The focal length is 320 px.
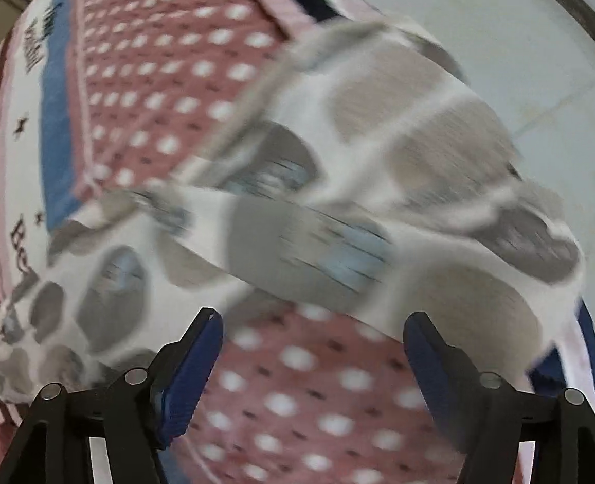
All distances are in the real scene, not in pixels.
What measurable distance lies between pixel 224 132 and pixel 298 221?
9.8cm

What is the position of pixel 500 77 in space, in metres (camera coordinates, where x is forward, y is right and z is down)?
(0.667, 0.566, -0.461)

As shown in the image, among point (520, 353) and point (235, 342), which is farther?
point (235, 342)

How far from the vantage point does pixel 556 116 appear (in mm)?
618

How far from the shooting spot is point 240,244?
0.212 metres

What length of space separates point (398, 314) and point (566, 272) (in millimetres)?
134

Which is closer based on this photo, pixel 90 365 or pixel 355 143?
pixel 355 143

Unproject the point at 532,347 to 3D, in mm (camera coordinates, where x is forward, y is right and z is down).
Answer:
(169, 164, 76)

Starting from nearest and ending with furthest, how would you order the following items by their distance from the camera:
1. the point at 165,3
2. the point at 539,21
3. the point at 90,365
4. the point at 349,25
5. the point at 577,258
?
the point at 577,258, the point at 349,25, the point at 90,365, the point at 165,3, the point at 539,21

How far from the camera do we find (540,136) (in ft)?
2.065

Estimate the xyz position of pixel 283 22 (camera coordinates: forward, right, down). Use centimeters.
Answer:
(25.3, -1.6, -21.1)

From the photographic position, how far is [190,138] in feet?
0.853

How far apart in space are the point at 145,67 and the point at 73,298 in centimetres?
26.3

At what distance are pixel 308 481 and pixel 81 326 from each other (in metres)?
0.251

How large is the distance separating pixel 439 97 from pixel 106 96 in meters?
0.362

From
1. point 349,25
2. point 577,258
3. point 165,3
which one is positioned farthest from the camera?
point 165,3

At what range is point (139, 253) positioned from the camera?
246 mm

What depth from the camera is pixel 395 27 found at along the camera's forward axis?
0.215m

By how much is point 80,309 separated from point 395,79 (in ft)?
1.130

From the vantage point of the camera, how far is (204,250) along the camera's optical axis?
8.80 inches

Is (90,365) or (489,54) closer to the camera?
(90,365)

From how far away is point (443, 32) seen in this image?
71.5 centimetres

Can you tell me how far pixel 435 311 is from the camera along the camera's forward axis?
0.628ft
